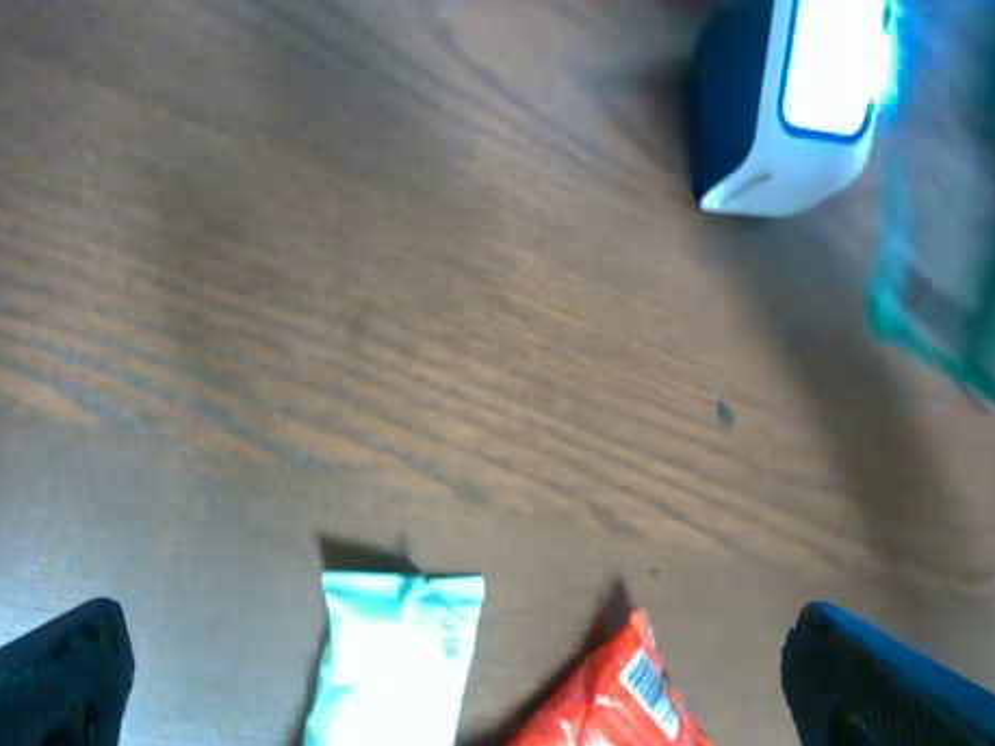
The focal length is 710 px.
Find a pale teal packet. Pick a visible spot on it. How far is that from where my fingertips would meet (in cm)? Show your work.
Where the fingertips would meet: at (445, 640), depth ≈ 9.5 cm
Pale teal packet: at (402, 673), depth ≈ 30.0 cm
Forward = object depth - fingertip depth = 30.0 - 9.5 = 20.5 cm
Right of the fingertips ≈ -2.0 cm
Down from the fingertips ≈ 8.7 cm
Straight-line distance = sqrt(forward^2 + right^2 + down^2) = sqrt(20.5^2 + (-2.0)^2 + 8.7^2) = 22.4 cm
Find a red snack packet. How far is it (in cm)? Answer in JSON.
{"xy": [621, 716], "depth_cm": 34.3}
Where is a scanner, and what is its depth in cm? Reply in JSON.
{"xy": [794, 98], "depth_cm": 36.9}
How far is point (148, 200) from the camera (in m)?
0.306
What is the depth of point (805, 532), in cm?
44.1
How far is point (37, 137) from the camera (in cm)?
29.0
